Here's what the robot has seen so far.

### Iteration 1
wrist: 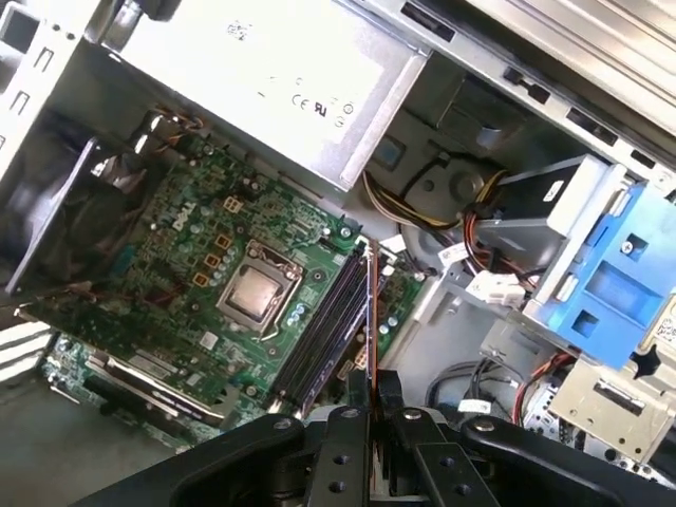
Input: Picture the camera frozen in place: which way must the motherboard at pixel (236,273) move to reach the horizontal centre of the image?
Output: right
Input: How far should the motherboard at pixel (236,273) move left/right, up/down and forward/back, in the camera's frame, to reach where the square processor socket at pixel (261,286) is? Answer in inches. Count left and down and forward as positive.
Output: (-0.8, 0.4, 0.1)

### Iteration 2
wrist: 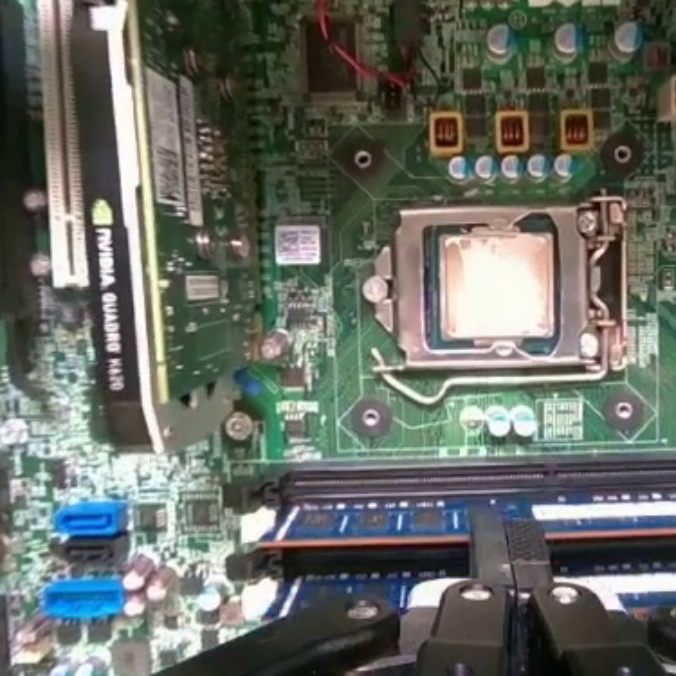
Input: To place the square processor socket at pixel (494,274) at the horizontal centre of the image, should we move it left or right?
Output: left
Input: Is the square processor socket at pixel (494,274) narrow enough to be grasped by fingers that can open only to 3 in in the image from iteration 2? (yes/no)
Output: yes
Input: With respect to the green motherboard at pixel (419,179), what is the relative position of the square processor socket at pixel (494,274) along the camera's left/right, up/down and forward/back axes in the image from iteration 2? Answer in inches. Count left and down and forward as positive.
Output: (-0.9, 1.1, -0.1)
